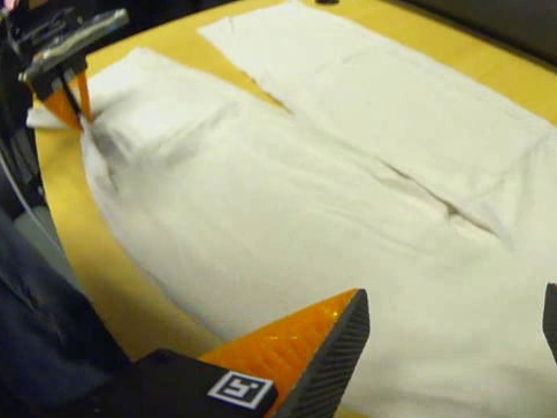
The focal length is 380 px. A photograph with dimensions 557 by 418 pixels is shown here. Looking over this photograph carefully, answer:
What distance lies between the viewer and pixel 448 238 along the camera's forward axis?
0.299 metres

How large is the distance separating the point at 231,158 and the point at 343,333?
307 mm

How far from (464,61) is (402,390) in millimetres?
552

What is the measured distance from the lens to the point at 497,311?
0.247 meters

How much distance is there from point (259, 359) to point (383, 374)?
6.61 inches

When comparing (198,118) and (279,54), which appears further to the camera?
(279,54)

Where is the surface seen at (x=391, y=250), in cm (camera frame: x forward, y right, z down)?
(30.3, 9.4, 4.1)

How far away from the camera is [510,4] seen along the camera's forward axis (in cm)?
42.2

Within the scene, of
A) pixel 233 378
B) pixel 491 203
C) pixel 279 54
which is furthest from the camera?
pixel 279 54

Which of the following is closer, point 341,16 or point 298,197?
point 298,197

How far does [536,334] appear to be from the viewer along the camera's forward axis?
22.6 cm

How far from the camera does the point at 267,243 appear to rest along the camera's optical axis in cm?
32.9

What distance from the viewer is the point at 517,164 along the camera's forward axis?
0.336 metres

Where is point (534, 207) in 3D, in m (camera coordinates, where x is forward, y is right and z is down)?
(0.298, 0.247, 0.007)

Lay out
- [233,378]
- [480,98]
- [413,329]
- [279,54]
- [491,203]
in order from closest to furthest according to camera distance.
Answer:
[233,378] → [413,329] → [491,203] → [480,98] → [279,54]

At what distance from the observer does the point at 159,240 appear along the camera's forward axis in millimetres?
349

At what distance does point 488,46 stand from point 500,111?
0.239 metres

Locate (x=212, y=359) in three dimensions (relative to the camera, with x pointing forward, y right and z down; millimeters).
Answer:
(116, -29, 57)

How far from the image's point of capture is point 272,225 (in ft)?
1.117

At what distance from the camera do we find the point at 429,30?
57.1cm

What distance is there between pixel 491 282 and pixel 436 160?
0.541ft

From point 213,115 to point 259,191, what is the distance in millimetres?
160

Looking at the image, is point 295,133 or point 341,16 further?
point 341,16
